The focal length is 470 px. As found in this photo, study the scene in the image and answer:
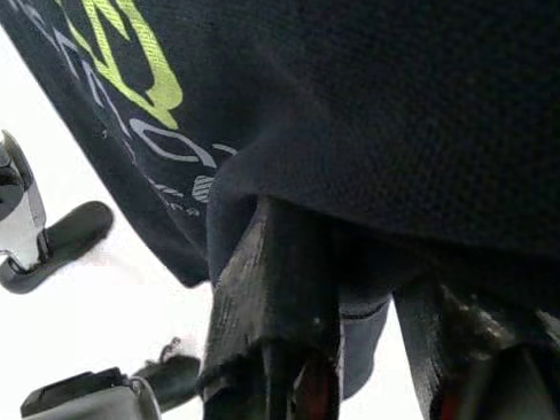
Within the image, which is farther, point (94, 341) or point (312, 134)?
point (94, 341)

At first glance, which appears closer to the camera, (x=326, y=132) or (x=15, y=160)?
(x=326, y=132)

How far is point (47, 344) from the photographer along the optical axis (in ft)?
2.433

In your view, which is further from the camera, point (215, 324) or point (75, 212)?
point (75, 212)

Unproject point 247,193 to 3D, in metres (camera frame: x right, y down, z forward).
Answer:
(-0.006, -0.003, 0.083)

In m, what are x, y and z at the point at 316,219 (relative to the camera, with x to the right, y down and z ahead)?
(0.005, 0.001, 0.066)

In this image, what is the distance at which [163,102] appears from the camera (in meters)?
0.112

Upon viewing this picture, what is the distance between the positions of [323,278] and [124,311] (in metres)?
0.760

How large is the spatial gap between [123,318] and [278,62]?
0.762 metres

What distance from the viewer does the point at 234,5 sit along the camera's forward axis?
61 mm

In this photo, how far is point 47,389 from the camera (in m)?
0.395

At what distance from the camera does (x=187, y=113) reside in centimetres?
10.7

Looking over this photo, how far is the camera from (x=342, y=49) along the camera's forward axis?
2.11 inches

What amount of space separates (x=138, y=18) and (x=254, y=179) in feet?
0.132

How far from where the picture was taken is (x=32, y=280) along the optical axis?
2.412 feet

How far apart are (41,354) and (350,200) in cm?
80.8

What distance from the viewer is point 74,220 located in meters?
0.759
